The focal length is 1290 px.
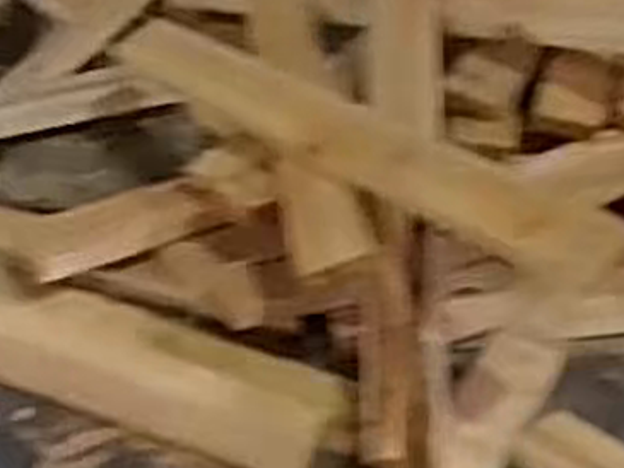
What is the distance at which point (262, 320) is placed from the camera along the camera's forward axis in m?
0.89

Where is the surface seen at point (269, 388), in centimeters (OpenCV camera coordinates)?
(-2.9, 10.4, 86.4)

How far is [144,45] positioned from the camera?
3.547 ft

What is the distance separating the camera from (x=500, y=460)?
87.8 centimetres

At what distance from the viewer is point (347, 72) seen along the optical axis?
3.489 feet

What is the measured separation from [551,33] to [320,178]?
9.04 inches

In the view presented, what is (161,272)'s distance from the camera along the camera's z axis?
3.172ft

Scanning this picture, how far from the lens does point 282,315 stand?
89.4 centimetres

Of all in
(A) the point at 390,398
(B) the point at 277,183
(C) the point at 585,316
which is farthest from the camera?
(C) the point at 585,316

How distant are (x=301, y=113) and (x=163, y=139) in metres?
0.23

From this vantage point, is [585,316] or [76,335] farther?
[585,316]

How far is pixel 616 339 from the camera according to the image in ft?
3.31

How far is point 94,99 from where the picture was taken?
1121 millimetres

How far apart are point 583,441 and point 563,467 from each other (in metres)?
0.02

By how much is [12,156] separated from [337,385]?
0.42 meters

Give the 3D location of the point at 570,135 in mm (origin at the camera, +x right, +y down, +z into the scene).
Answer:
(195, -74, 984)

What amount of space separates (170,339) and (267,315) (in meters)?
0.07

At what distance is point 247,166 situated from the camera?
95.2 centimetres

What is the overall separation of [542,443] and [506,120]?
251 mm

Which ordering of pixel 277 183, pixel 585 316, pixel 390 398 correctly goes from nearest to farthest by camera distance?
1. pixel 390 398
2. pixel 277 183
3. pixel 585 316

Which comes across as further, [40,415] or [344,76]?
[344,76]

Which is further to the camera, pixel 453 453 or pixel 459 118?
pixel 459 118

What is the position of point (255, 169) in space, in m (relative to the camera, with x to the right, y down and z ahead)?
(-0.041, -0.047, 0.945)
